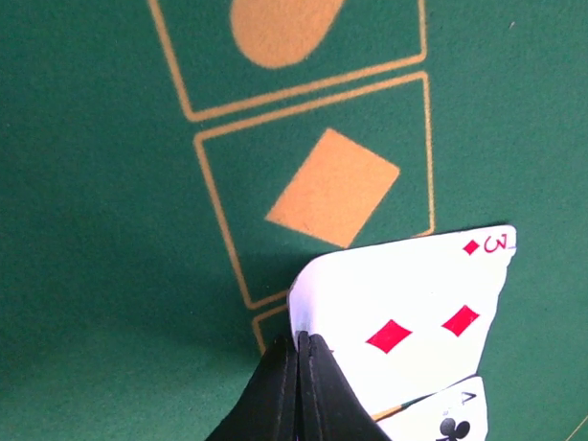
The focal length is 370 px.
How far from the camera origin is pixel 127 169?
69 mm

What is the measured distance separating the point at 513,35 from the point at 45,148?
107 mm

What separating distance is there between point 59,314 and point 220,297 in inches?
1.26

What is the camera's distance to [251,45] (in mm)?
70

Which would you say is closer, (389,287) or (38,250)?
(38,250)

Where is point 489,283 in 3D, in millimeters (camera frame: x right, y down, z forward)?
(62, 20, 118)

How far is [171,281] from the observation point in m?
0.079

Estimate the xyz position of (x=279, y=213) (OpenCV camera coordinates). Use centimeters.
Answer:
(-0.3, -0.2, 8.4)

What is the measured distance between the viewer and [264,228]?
0.275ft

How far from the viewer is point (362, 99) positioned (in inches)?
3.25

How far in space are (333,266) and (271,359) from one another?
0.091 feet

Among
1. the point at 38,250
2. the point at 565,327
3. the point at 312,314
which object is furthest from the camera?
the point at 565,327

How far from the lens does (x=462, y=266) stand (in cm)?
11.1

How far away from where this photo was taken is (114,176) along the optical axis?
68 mm

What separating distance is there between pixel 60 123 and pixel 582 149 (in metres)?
0.142

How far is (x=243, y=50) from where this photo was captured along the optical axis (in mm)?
70

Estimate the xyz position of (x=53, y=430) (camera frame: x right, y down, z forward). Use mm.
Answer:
(-53, 46, 80)

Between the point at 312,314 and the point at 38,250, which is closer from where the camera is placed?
the point at 38,250

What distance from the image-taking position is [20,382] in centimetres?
7.4

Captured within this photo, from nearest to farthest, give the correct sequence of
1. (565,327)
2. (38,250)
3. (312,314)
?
(38,250), (312,314), (565,327)

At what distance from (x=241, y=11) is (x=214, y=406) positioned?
9.1 cm

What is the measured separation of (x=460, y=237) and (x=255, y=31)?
7.8 cm

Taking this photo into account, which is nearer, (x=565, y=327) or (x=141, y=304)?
(x=141, y=304)
